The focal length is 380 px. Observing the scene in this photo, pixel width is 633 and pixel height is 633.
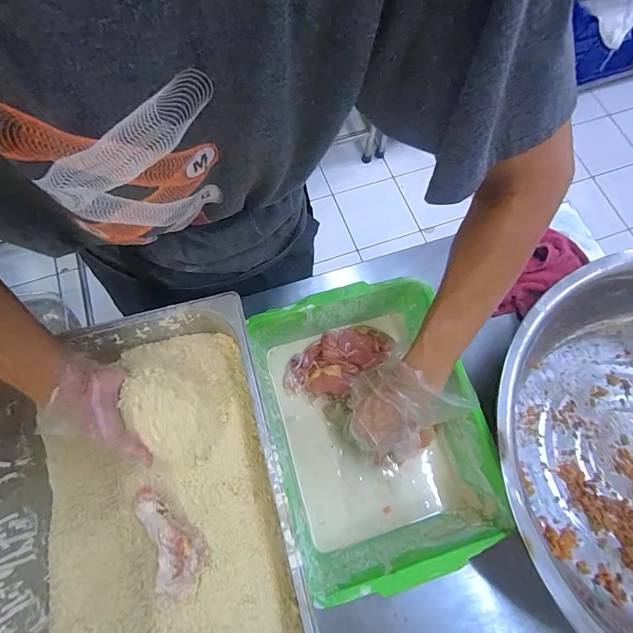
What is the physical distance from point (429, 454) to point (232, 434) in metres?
0.296

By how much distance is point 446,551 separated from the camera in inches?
17.41

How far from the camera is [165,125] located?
8.94 inches

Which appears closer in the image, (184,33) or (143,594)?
(184,33)

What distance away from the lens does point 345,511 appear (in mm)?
534

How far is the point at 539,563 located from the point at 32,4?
59.0 cm

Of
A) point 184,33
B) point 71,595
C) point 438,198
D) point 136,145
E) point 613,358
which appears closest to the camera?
point 184,33

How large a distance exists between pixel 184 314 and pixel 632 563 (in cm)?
72.5

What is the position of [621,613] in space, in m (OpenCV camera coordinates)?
(0.416, 0.405, 0.513)

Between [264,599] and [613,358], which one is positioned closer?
[264,599]

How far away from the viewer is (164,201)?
11.80 inches

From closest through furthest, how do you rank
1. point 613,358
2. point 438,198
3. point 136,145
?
point 136,145, point 438,198, point 613,358

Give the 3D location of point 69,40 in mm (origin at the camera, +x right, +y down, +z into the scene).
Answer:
(-109, -121, 166)

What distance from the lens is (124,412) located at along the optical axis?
1.613 feet

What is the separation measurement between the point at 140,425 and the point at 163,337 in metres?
0.119

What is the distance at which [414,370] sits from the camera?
424mm

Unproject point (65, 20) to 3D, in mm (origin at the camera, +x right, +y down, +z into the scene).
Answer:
(-105, -124, 158)

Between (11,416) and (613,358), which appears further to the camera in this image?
(613,358)

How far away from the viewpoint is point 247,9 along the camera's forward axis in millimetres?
187

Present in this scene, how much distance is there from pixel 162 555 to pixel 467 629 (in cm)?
43.3

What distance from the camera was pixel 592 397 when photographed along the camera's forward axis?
0.621m

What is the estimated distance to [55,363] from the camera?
0.455 m

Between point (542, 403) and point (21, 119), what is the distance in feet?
2.345
